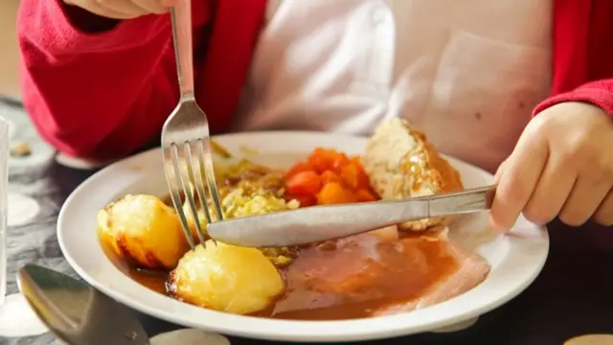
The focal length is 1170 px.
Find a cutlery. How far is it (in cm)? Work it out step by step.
Location: (345, 218)
Edge pixels: (210, 235), (491, 197)
Size in the image = sqrt((491 - 210)^2 + (235 - 197)^2) = 284 px
True size: about 13.8 cm
Distance = focal length * true size / size in the image = 1170 * 13.8 / 284 = 56.9 cm
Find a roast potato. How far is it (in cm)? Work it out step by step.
Location: (226, 279)
Edge pixels: (170, 274), (283, 284)
Size in the image = sqrt((283 - 170)^2 + (284 - 274)^2) = 113 px
True size: about 5.3 cm
Distance = focal length * true size / size in the image = 1170 * 5.3 / 113 = 54.9 cm
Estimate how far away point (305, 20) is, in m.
0.77
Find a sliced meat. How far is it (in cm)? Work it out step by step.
Location: (449, 285)
Edge pixels: (375, 315), (485, 261)
Size in the image = sqrt((485 - 375)^2 + (315 - 261)^2) = 123 px
True size: about 5.9 cm
Distance = focal length * true size / size in the image = 1170 * 5.9 / 123 = 56.1 cm
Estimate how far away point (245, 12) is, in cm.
76.7
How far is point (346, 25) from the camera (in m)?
0.76
